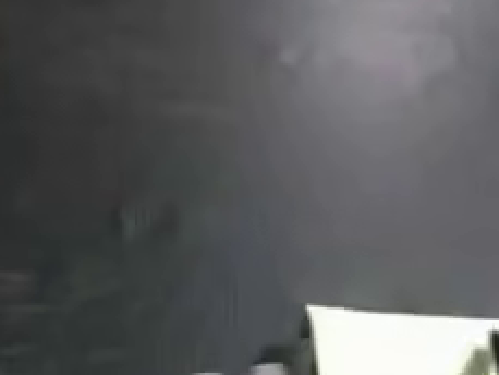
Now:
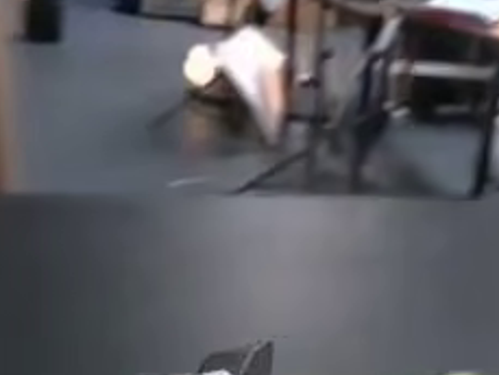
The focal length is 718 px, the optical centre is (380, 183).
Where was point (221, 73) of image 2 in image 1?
out of view
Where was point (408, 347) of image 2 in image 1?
out of view
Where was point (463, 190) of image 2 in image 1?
out of view
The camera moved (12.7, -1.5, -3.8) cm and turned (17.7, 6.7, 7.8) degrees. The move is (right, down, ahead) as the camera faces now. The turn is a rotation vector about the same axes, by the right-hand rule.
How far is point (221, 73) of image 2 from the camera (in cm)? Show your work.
Match in image 1: out of view, so can't triangulate
Depth by eye ≈ 379.1 cm
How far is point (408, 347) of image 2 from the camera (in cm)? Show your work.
Match in image 1: out of view, so can't triangulate
Depth by eye ≈ 42.7 cm
